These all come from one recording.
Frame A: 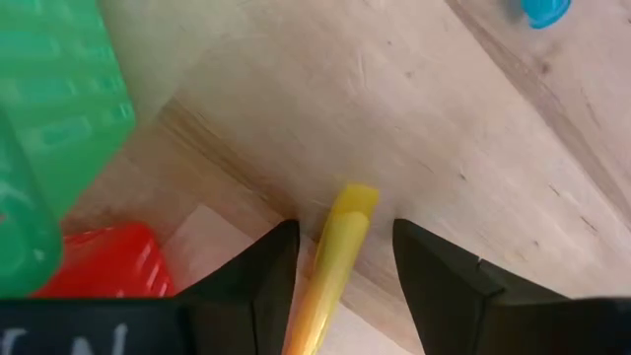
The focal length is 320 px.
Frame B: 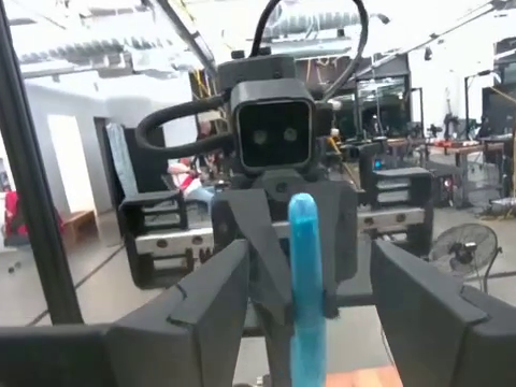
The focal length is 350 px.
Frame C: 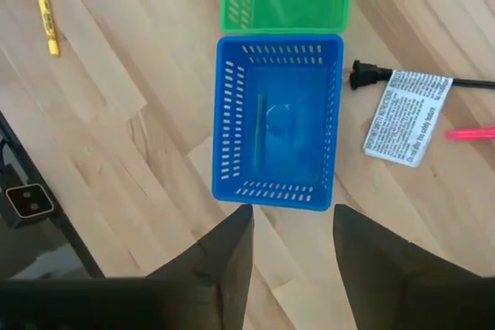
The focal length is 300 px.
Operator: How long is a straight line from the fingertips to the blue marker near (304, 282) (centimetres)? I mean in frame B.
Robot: 2.2 centimeters
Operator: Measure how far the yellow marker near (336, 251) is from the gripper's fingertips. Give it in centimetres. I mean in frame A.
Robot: 0.8 centimeters
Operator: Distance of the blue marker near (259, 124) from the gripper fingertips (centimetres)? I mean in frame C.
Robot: 23.1 centimeters
